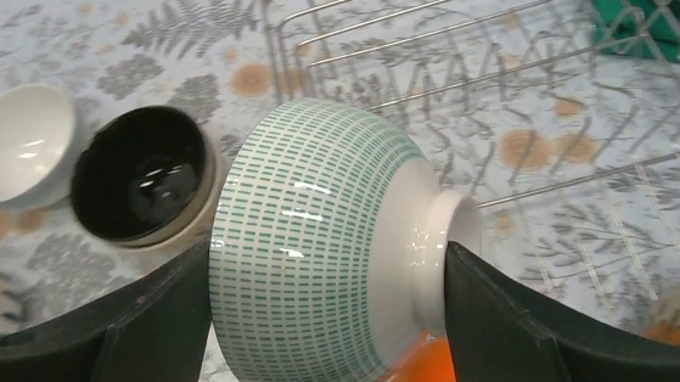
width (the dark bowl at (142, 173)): 11 cm
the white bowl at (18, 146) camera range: 45 cm
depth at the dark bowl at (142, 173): 39 cm
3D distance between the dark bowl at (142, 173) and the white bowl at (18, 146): 15 cm
